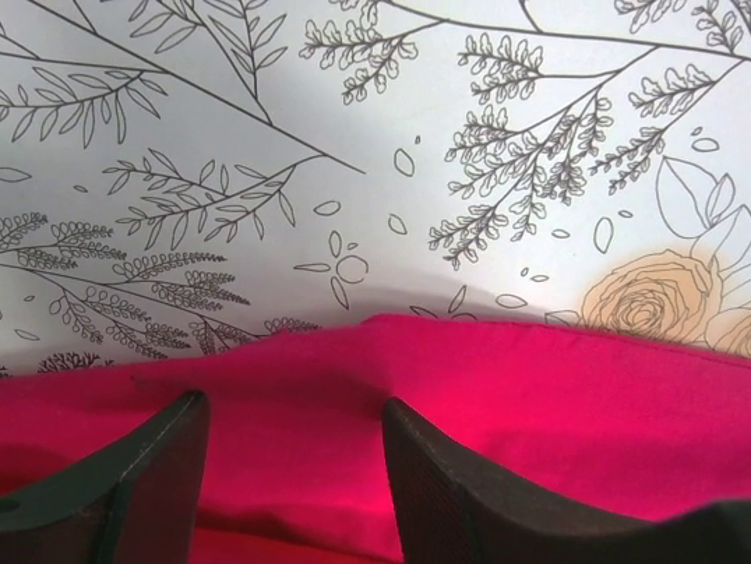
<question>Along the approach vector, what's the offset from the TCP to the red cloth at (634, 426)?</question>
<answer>0.8 centimeters</answer>
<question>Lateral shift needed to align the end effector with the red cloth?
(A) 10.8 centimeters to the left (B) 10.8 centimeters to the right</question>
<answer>(B)</answer>
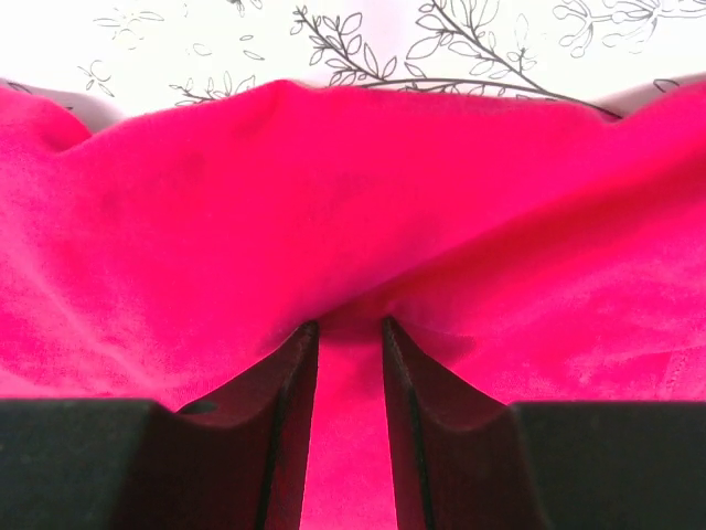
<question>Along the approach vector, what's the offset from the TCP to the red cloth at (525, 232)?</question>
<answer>0.8 centimeters</answer>
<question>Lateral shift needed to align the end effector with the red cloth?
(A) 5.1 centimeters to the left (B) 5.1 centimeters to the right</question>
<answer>(B)</answer>
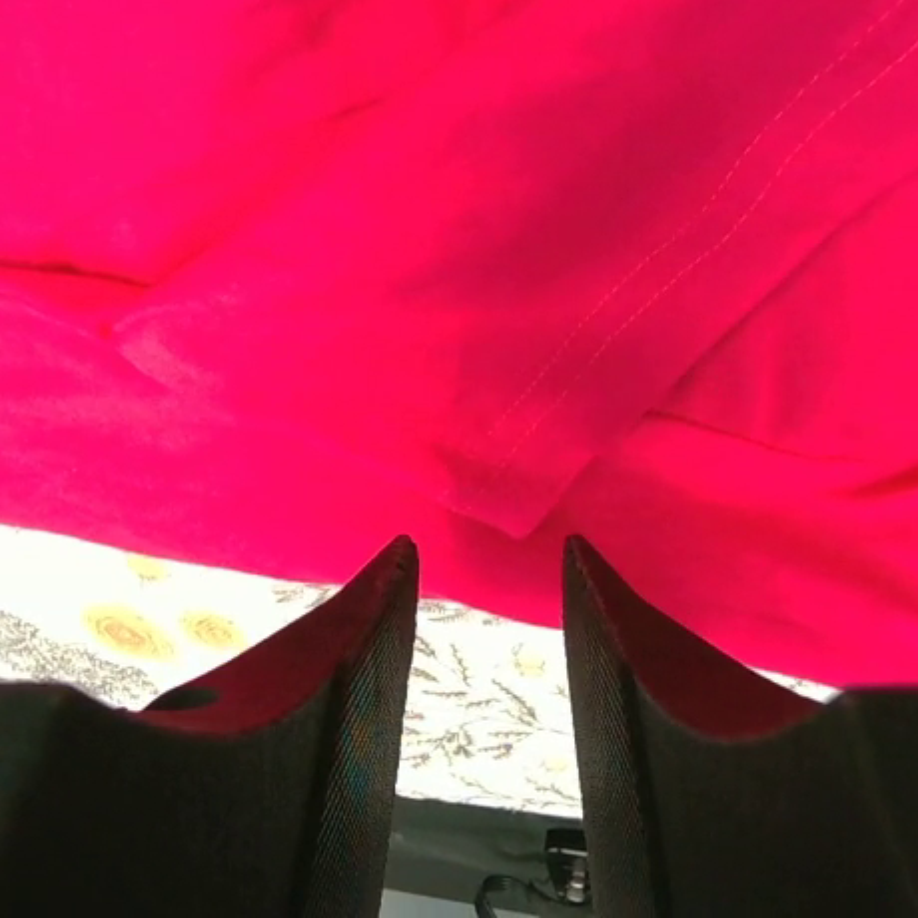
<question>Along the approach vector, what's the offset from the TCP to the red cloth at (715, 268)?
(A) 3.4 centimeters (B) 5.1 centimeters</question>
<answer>(A)</answer>
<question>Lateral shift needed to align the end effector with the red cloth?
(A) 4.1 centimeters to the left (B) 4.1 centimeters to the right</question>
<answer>(B)</answer>
